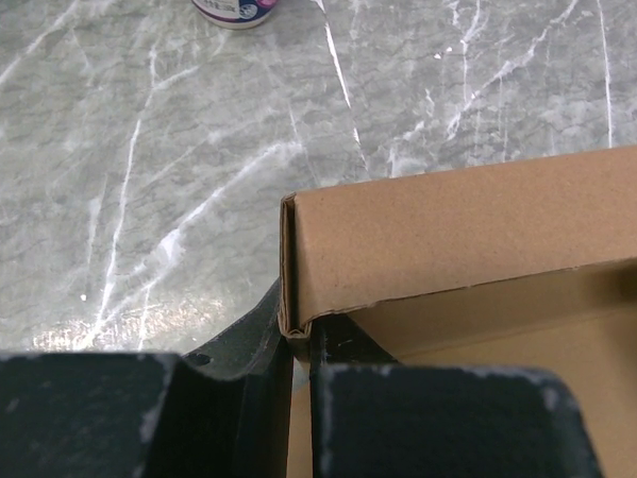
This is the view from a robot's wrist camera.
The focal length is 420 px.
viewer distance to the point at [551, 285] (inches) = 8.7
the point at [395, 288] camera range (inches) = 4.3
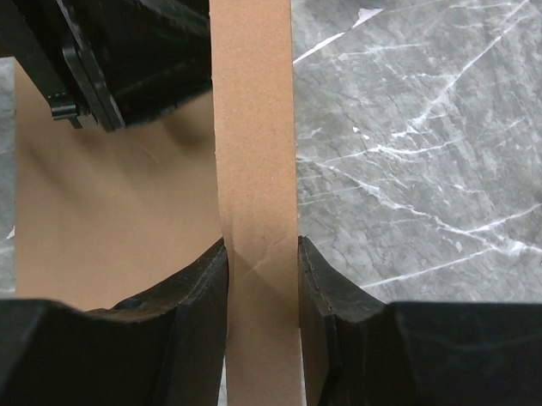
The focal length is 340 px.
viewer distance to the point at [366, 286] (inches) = 10.7
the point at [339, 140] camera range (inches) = 10.4
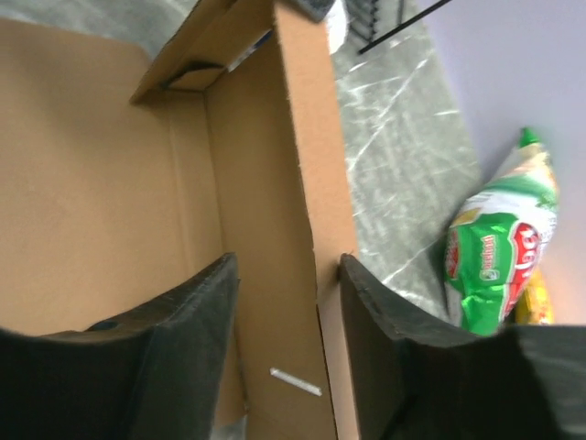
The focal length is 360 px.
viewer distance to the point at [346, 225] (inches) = 6.3
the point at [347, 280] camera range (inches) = 4.7
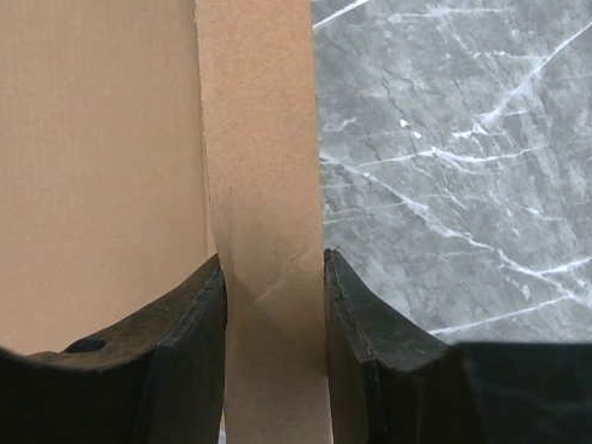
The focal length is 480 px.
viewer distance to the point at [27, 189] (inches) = 9.1
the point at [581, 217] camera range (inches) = 11.7
